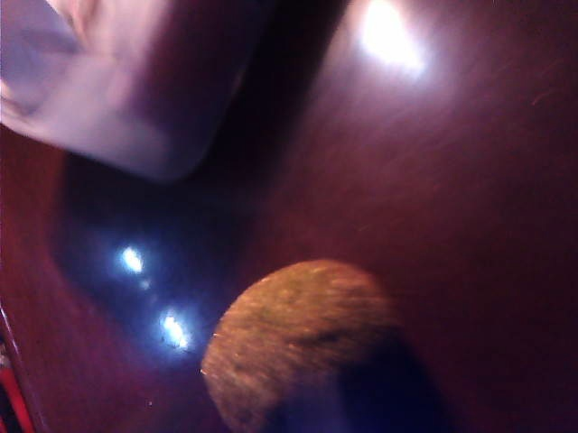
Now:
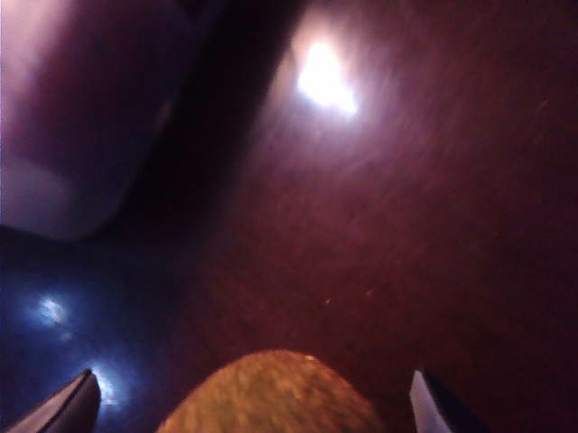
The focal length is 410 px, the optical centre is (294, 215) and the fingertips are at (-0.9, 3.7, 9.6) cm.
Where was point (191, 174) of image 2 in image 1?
[259, 129]
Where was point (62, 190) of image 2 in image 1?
[163, 143]
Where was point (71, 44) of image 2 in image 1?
[173, 32]
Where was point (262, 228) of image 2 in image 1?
[316, 172]
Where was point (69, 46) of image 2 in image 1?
[171, 34]
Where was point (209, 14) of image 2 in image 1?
out of view
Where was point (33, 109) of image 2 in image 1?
[146, 83]
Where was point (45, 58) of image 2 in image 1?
[155, 44]
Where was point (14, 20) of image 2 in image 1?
[130, 16]
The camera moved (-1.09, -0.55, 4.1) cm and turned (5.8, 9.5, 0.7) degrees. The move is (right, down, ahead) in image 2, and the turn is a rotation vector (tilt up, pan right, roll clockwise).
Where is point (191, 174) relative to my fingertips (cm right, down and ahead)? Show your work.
In image 1: (259, 129)
Lens distortion: small
Corrected for the turn = (259, 129) rotated by (-5.8, -9.5, -0.7) degrees = (189, 171)
Shift in y = 171 - 174 = -3 px, too small to triangulate
Depth ~ 17.8 cm
Right of the camera = (x - centre x) * depth / focal length = (191 - 294) * 17.8 / 410 = -4.5 cm
Down from the camera = (y - centre y) * depth / focal length = (174 - 215) * 17.8 / 410 = -1.8 cm
Offset = (right, down, depth) - fingertips = (-4.5, -1.8, 17.8) - (-0.9, 3.7, 9.6) = (-3.6, -5.5, 8.2) cm
Between the fingers? no
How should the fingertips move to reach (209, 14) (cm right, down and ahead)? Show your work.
In image 1: out of view, so can't triangulate
Depth ~ 18.4 cm
Right of the camera = (x - centre x) * depth / focal length = (209 - 294) * 18.4 / 410 = -3.8 cm
Down from the camera = (y - centre y) * depth / focal length = (14 - 215) * 18.4 / 410 = -9.0 cm
Offset = (right, down, depth) - fingertips = (-3.8, -9.0, 18.4) - (-0.9, 3.7, 9.6) = (-2.9, -12.7, 8.8) cm
Between the fingers? no
